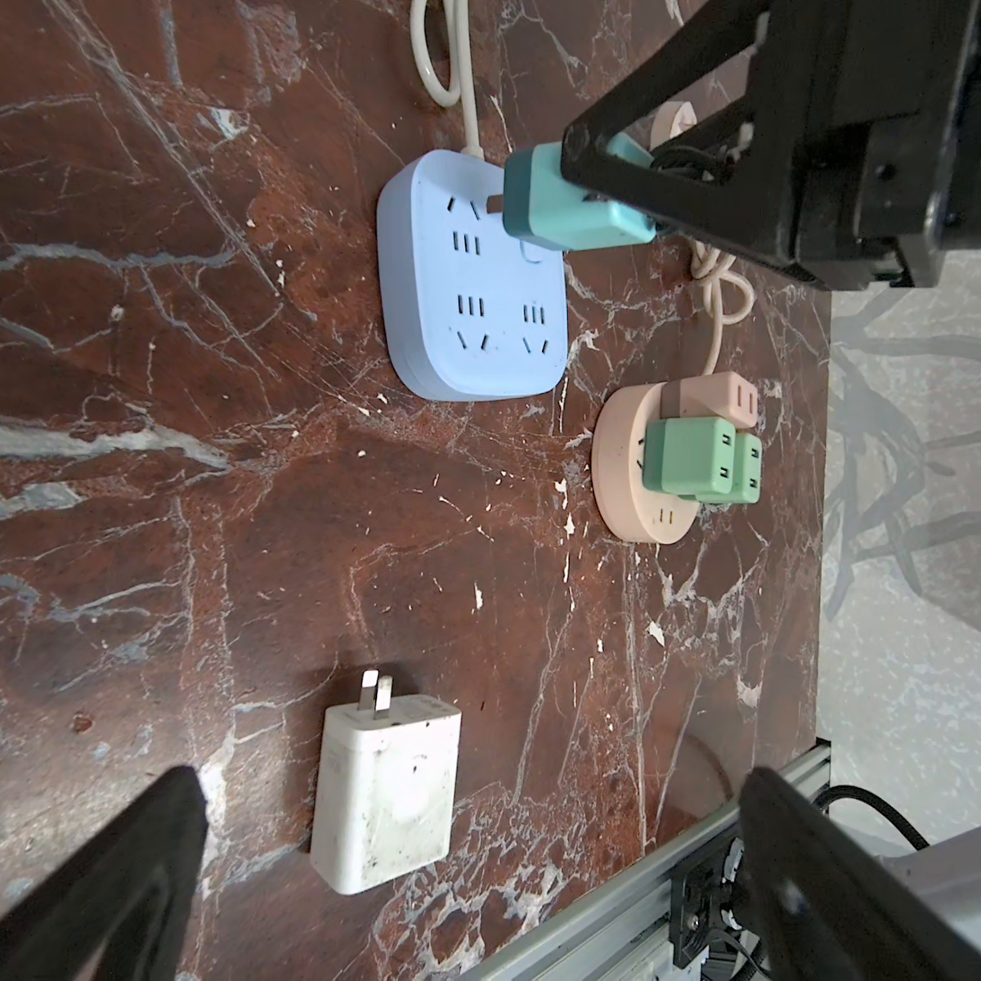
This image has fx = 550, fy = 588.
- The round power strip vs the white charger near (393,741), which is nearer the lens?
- The white charger
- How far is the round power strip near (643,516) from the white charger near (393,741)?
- 20.4cm
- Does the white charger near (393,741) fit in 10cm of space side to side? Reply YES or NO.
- YES
